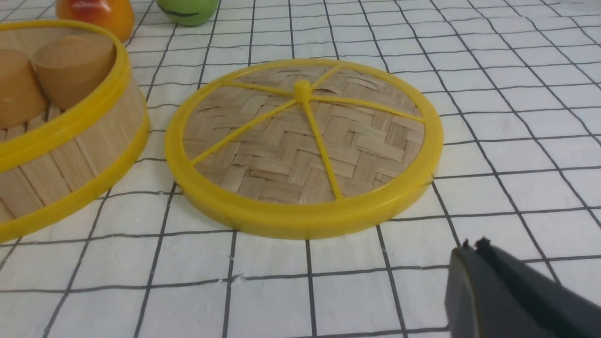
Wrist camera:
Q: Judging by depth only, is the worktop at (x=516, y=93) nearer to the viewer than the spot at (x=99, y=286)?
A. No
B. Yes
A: A.
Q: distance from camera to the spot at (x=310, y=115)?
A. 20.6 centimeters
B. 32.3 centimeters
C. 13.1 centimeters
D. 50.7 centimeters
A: B.
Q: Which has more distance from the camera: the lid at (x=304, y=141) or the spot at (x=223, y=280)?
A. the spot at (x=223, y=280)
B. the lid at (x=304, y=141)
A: B.
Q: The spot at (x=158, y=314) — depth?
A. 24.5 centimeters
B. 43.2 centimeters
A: A.
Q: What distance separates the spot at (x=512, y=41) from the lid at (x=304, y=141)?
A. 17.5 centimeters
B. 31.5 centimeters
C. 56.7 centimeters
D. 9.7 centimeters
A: B.
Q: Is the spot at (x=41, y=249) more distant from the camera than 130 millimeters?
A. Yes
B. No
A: A.
